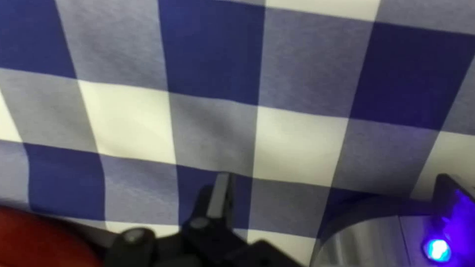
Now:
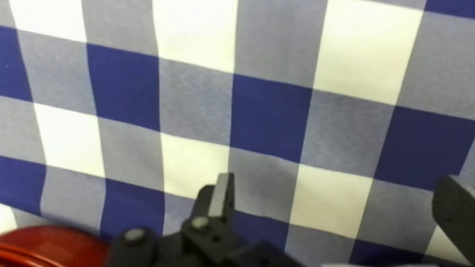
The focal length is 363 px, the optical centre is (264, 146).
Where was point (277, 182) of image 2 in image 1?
[233, 132]
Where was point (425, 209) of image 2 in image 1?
[410, 149]
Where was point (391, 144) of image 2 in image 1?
[369, 74]
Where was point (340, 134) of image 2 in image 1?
[305, 65]
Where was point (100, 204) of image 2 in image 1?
[24, 174]
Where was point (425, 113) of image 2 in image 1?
[412, 30]
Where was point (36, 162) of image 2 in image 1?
out of view
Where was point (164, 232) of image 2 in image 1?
[109, 199]
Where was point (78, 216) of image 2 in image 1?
[0, 190]
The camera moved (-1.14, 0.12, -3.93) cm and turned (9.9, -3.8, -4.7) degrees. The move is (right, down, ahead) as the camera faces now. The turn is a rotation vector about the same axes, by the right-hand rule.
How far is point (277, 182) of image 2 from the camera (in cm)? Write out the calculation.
Same point in image 1: (233, 132)
Lens distortion: small
Without the rotation = (233, 132) rotated by (-9.9, 3.8, 4.7) degrees = (256, 193)
Shift in x = 256 − 277 = -21 px
Pixels from centre = 256 − 264 = -8 px
Depth = (focal length × move right − pixels from centre × move ahead) ÷ shift = (363 × (-1.14) − (-8) × (-3.93)) ÷ (-21) = (-413.82 − 31.44) ÷ (-21) = -445.26 ÷ (-21) = 21.2 cm
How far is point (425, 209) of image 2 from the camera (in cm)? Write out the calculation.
Same point in image 1: (410, 149)
Lens distortion: small
Without the rotation = (410, 149) rotated by (-9.9, 3.8, 4.7) degrees = (439, 227)
Shift in y = 227 − 209 = 18 px
Pixels from centre = 227 − 146 = 81 px
Depth = (focal length × move down − pixels from centre × move ahead) ÷ shift = (363 × 0.12 − 81 × (-3.93)) ÷ 18 = (43.56 − (-318.33)) ÷ 18 = 361.89 ÷ 18 = 20.1 cm
